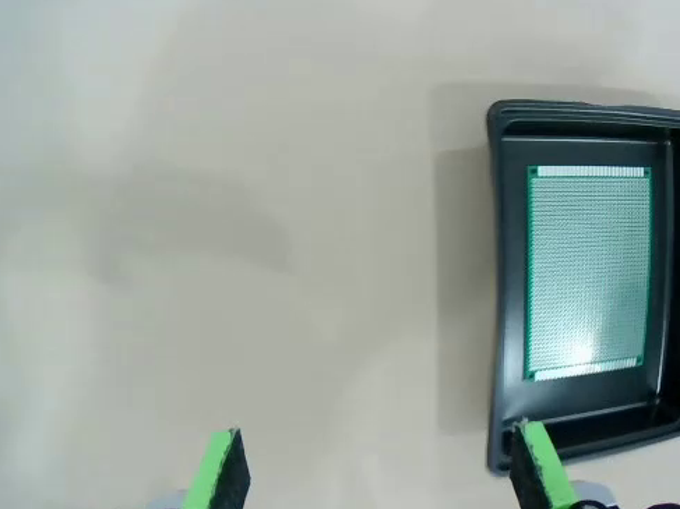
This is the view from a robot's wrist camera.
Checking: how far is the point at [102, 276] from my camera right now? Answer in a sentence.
The camera is separated from the point at [102, 276] by 9.8 inches.

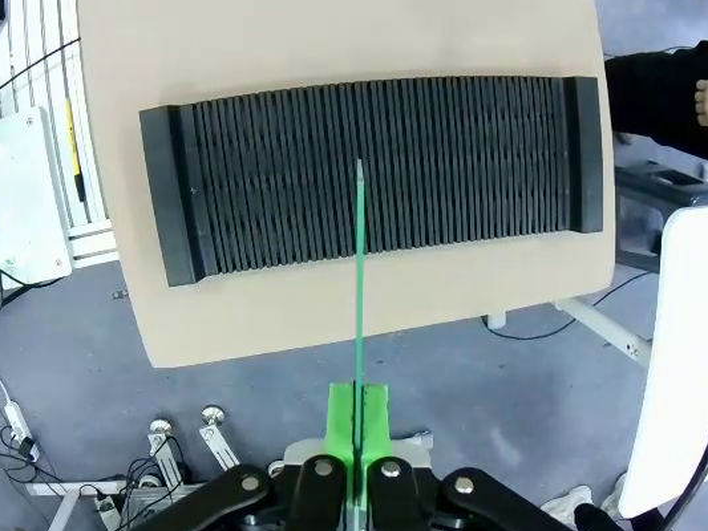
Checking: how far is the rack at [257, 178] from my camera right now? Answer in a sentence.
The camera is separated from the rack at [257, 178] by 18.2 inches.

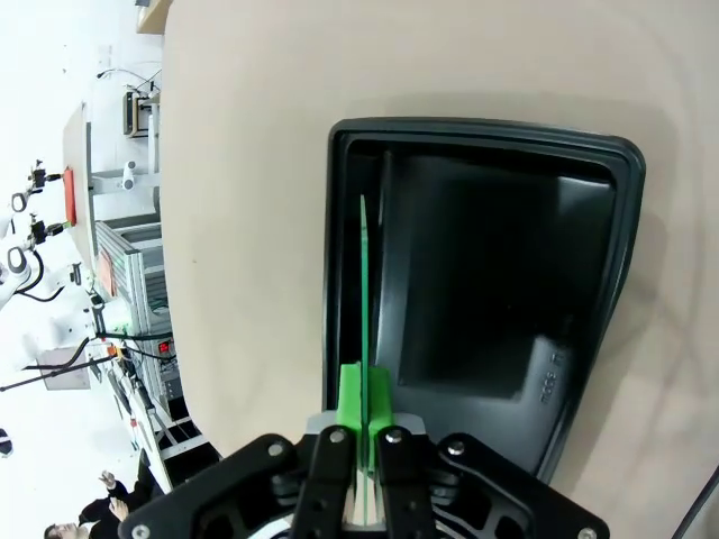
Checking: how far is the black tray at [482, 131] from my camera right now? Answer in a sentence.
The camera is separated from the black tray at [482, 131] by 5.1 inches.

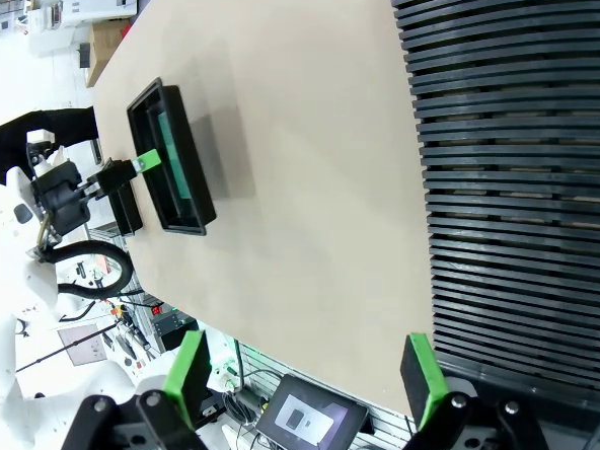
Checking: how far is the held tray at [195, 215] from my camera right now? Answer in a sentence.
The camera is separated from the held tray at [195, 215] by 18.7 inches.

